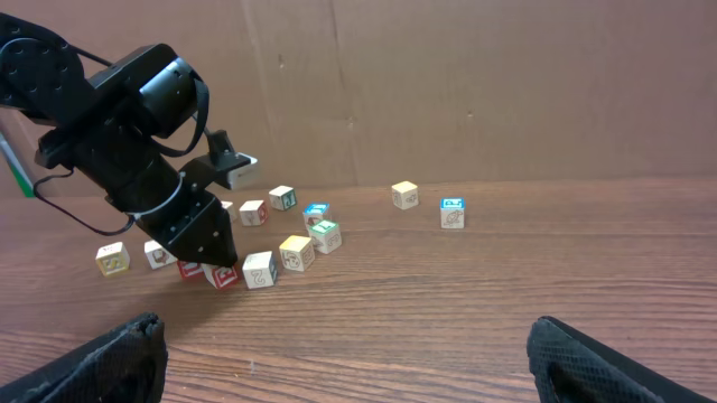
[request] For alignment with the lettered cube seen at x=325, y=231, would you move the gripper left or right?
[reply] left
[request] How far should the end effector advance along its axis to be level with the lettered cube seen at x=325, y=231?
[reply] 0.332 m
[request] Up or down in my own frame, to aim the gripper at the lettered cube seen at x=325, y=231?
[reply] down
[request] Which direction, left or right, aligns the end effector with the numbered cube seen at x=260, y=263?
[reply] left
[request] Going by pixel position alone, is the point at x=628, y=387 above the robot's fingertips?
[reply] no
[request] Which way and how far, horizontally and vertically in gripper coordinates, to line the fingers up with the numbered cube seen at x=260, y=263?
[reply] left 0.110 m and down 0.166 m
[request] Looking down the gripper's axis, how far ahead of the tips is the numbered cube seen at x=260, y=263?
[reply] 0.274 m
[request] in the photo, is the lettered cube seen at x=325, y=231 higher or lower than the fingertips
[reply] higher
